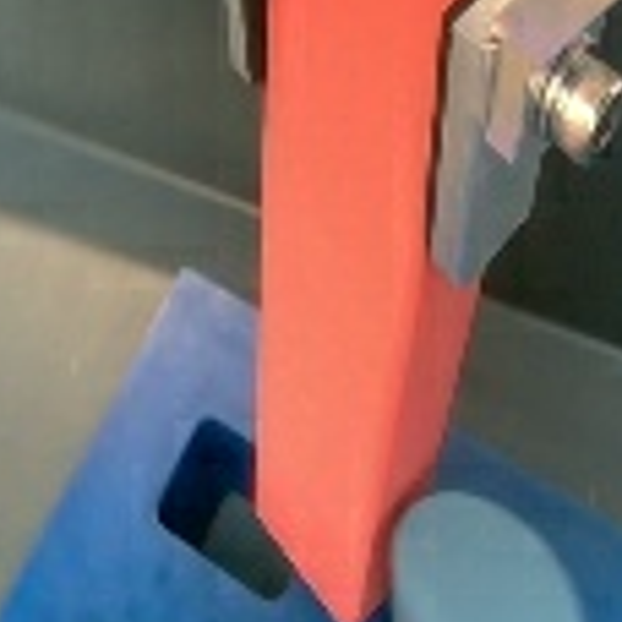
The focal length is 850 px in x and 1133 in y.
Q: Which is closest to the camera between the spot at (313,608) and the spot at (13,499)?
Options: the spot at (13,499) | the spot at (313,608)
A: the spot at (313,608)
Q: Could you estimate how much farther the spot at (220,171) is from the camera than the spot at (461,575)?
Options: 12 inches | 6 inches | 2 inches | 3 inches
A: 6 inches
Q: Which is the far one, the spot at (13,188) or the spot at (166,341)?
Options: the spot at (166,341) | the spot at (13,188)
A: the spot at (13,188)
